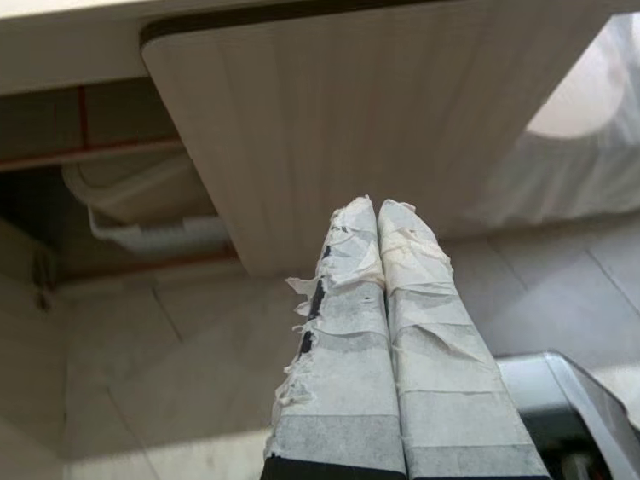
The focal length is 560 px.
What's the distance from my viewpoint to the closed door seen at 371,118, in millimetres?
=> 612 millimetres.
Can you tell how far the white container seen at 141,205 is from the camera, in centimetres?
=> 97.7 centimetres.
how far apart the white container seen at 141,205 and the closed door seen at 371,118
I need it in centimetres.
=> 52.2 centimetres.
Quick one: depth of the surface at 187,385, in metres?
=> 1.191 metres.
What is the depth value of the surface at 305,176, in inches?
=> 29.0 inches.
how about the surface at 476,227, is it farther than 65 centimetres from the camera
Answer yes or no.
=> Yes.
